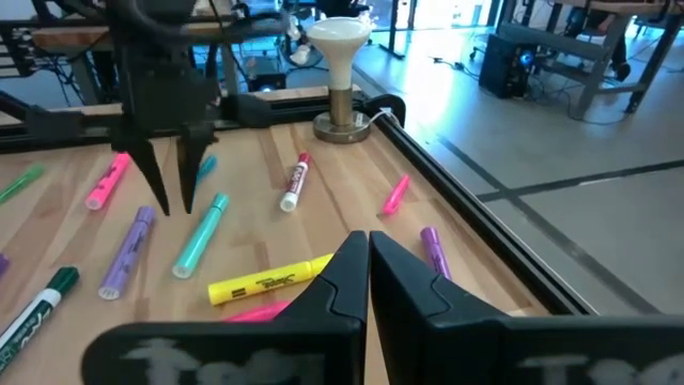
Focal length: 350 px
Operator: How far does the camera sit from pixel column 613, row 299, in metres? No need to be exact.
Robot: 1.3 m
Operator: How far does the camera sit from pixel column 460, row 112, in metres? No need to be exact.
Robot: 2.9 m
Operator: How far does the camera sit from pixel column 568, row 181, in metres? No need to be exact.
Robot: 2.1 m
Operator: How far does the camera sit from pixel column 625, row 187, in metres? No need to be exact.
Robot: 2.0 m
Operator: How far does the camera sit from pixel column 564, row 105, in metres? No need to be exact.
Robot: 3.1 m
